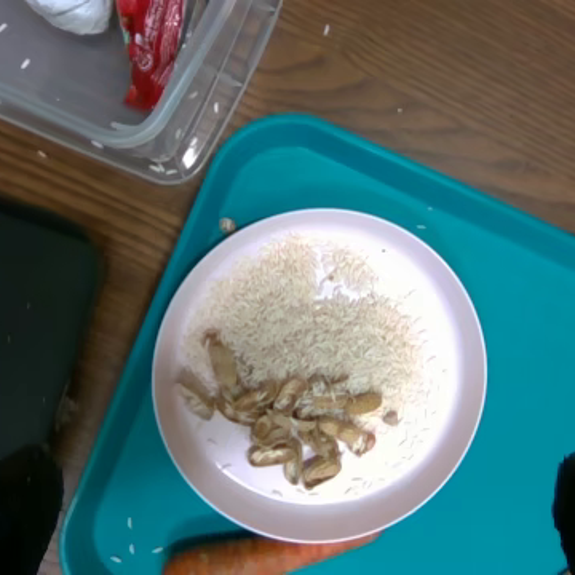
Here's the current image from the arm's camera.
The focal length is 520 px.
Input: If you push the red wrapper sideways from its right side, as seen from the camera, does it move toward the gripper or away from the gripper?
[a] away from the gripper [b] toward the gripper
Output: [a]
Input: Suppose the arm on whichever side of the frame is closer handles the white tissue. Is that the left-side arm?
[a] no [b] yes
Output: [b]
Input: Which side of the white tissue do I put my fingers on to slide it closer to the gripper, left or right, in the camera view?
[a] left [b] right
Output: [a]
Input: Is less or more of the red wrapper found on the photo's right half than on its left half?
[a] less [b] more
Output: [a]
